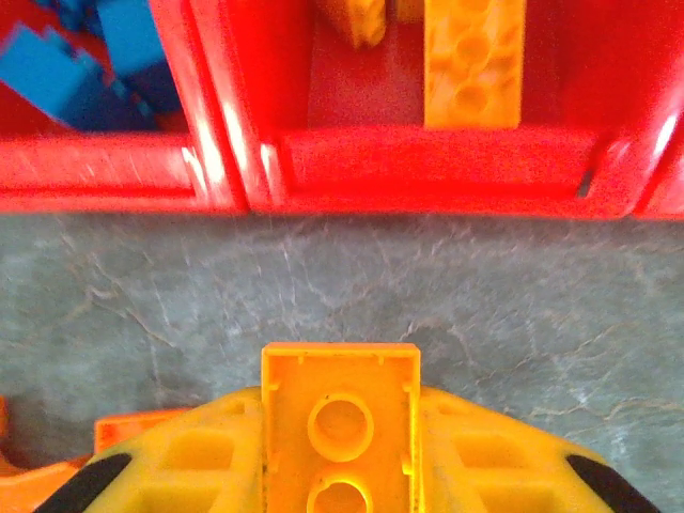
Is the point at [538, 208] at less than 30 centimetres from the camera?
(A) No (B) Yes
B
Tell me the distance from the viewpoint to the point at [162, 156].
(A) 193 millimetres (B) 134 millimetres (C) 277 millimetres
B
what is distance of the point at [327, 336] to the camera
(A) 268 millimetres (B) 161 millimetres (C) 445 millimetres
B
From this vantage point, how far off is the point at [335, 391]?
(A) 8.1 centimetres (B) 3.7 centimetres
A
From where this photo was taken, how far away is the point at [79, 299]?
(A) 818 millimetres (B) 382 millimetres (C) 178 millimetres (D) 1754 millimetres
C
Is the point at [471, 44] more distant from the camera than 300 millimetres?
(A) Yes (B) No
B
